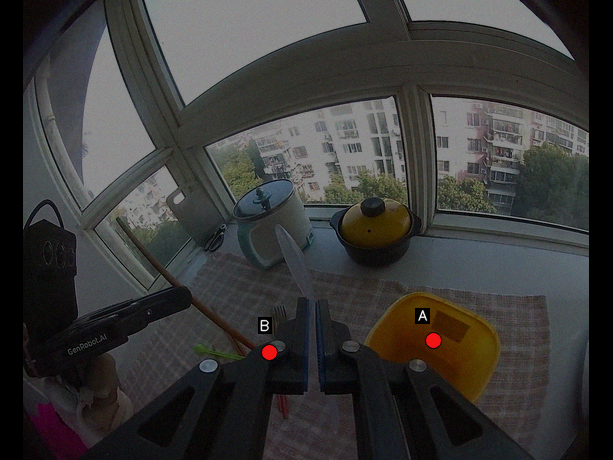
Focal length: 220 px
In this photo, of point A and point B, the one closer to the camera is point B.
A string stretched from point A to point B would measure 286 millimeters.
